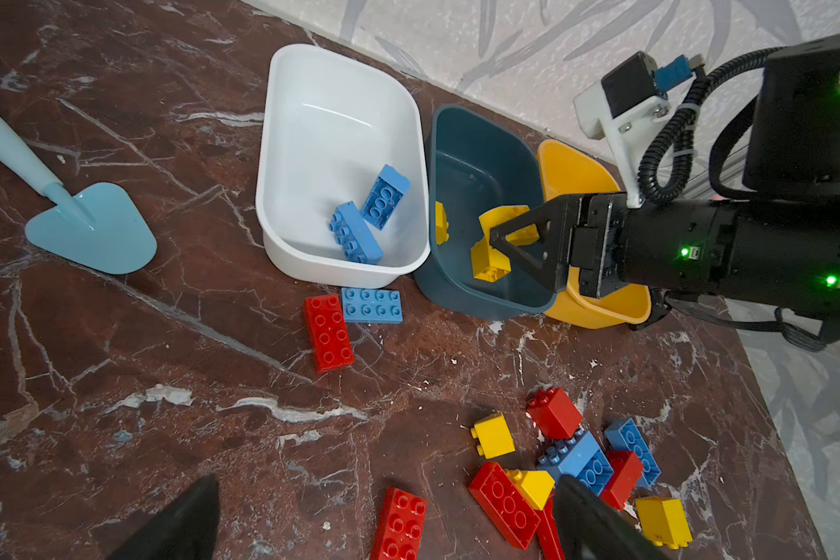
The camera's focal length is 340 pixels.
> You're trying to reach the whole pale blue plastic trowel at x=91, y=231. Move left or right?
Left
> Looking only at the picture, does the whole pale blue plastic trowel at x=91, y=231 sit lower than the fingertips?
No
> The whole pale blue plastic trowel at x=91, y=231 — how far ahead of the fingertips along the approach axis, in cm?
21.3 cm
